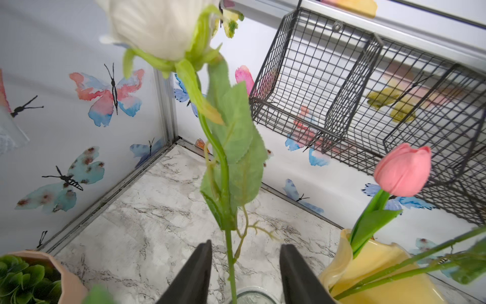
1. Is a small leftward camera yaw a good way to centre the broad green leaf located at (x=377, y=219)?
No
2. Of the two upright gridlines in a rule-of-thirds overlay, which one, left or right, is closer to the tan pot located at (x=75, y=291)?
Left
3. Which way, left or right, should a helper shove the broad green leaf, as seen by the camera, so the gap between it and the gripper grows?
Right
